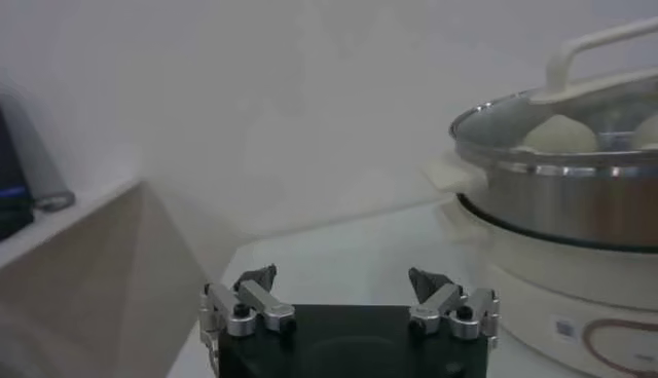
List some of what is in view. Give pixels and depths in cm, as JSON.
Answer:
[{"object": "steamer", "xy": [576, 206], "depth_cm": 24.0}]

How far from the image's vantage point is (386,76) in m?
0.635

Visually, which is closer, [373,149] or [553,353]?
[553,353]

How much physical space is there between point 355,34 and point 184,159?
1.398ft

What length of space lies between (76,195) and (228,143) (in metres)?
0.302

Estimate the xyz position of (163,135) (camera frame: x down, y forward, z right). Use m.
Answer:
(-0.124, 0.700, -0.343)

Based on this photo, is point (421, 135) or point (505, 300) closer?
point (505, 300)

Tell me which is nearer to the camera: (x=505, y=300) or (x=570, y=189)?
(x=570, y=189)

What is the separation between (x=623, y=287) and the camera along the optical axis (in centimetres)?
24.2

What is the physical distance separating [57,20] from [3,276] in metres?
0.635

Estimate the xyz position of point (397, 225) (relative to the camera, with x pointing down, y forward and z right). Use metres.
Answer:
(0.057, 0.633, 0.127)

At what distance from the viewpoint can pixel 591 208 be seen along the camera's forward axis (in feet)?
0.773

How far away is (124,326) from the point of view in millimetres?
875

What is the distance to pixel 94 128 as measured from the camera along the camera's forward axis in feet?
2.319

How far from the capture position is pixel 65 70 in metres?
0.673

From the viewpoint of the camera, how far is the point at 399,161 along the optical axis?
2.241 feet

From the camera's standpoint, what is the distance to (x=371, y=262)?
0.542m

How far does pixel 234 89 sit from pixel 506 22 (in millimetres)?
511
